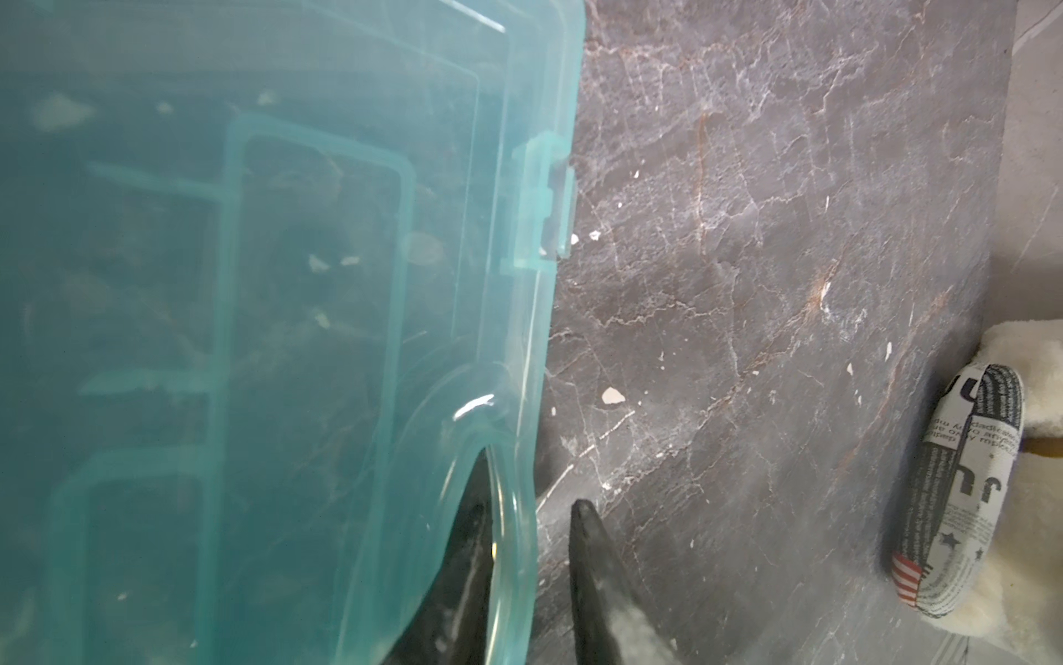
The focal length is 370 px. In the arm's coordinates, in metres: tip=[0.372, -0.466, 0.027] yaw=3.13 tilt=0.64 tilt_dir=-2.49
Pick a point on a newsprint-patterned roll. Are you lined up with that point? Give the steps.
Newsprint-patterned roll: at (966, 489)
Going straight down, the gripper lands at: (522, 521)
Error right in the picture ≈ 0.288 m
Error up in the picture ≈ -0.058 m, ignoring height (the point only appears above the landing spot because of the viewpoint)
Picture right, in the arm's axes = (cos(yaw), sin(yaw)) = (cos(3.13), sin(3.13)) = (-1.000, 0.012)
Picture up, in the arm's axes = (-sin(yaw), cos(yaw)) = (-0.012, -1.000)
Move = error right * picture right + error up * picture up = 0.288 * (-1.000, 0.012) + (-0.058) * (-0.012, -1.000) = (-0.287, 0.061) m
Goal = tip + move = (0.372, -0.466) + (-0.287, 0.061) = (0.085, -0.405) m
Length of the move = sqrt((-0.287)^2 + 0.061^2) = 0.293 m
Lined up (within 0.02 m)? 0.293 >= 0.02, so no
